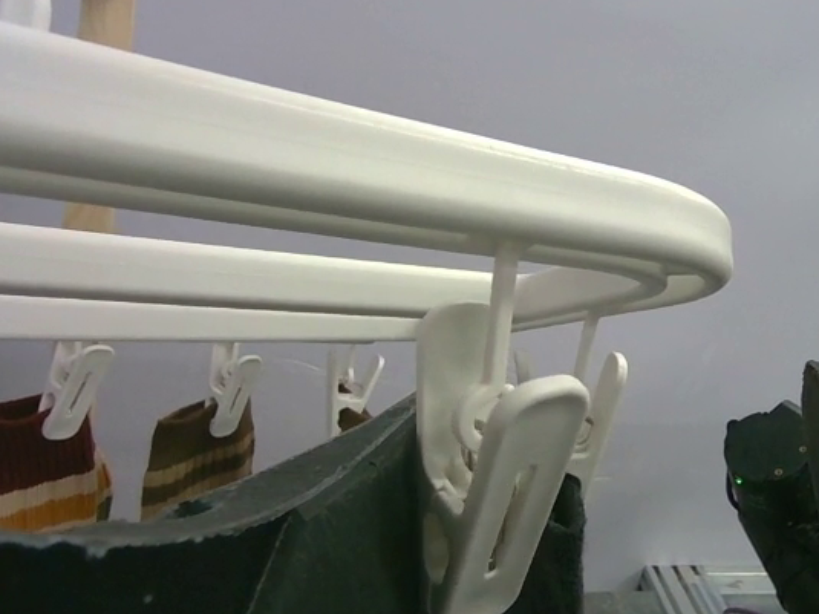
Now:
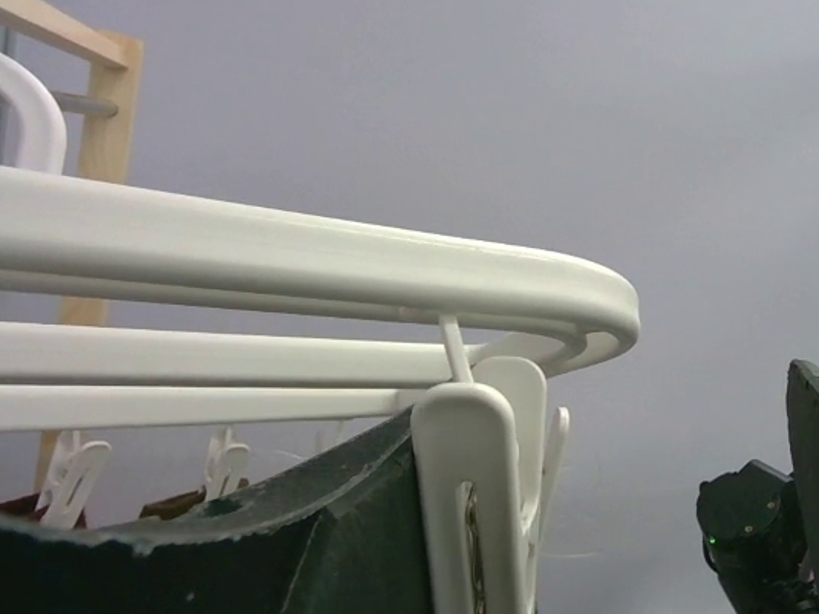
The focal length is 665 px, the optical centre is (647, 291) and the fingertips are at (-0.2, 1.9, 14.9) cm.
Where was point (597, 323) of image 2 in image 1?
[690, 266]
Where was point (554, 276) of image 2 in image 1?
[652, 207]
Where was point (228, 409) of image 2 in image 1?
[238, 328]
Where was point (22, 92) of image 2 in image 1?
out of view
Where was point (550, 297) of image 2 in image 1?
[645, 233]
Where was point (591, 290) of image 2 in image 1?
[690, 225]
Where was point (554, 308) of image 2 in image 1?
[647, 246]
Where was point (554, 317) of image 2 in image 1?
[643, 256]
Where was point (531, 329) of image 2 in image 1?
[610, 268]
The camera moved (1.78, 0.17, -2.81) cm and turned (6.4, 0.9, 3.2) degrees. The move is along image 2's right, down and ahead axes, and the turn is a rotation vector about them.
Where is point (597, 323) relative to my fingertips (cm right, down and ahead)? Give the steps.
Match in image 1: (690, 266)
Lens distortion: small
Without the rotation = (690, 266) rotated by (-6.4, -0.9, -3.2) degrees = (680, 338)
Shift in x = 680 - 597 = 83 px
Pixels from centre = 680 - 647 = 33 px
Depth = (focal length * move right - pixels from centre * move ahead) / shift = (665 * 1.78 - 33 * (-2.81)) / 83 = (1183.7 - (-92.73)) / 83 = 1276.43 / 83 = 15.4 cm
Right of the camera = (x - centre x) * depth / focal length = (597 - 647) * 15.4 / 665 = -1.2 cm
Down from the camera = (y - centre y) * depth / focal length = (323 - 291) * 15.4 / 665 = 0.7 cm
From the fingertips = (right, down, depth) - fingertips = (-1.2, 0.7, 15.4) - (-0.2, 1.9, 14.9) = (-1.0, -1.2, 0.5) cm
Would the fingertips close on that exact spot? maybe
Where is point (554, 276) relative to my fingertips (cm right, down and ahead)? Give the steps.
Match in image 1: (652, 207)
Lens distortion: small
Without the rotation = (652, 207) rotated by (-6.4, -0.9, -3.2) degrees = (639, 282)
Shift in x = 639 - 554 = 85 px
Pixels from centre = 639 - 647 = -8 px
Depth = (focal length * move right - pixels from centre * move ahead) / shift = (665 * 1.78 - (-8) * (-2.81)) / 85 = (1183.7 - 22.48) / 85 = 1161.22 / 85 = 13.7 cm
Right of the camera = (x - centre x) * depth / focal length = (554 - 647) * 13.7 / 665 = -1.9 cm
Down from the camera = (y - centre y) * depth / focal length = (276 - 291) * 13.7 / 665 = -0.3 cm
From the fingertips = (right, down, depth) - fingertips = (-1.9, -0.3, 13.7) - (-0.2, 1.9, 14.9) = (-1.7, -2.2, -1.2) cm
Would the fingertips close on that exact spot? no
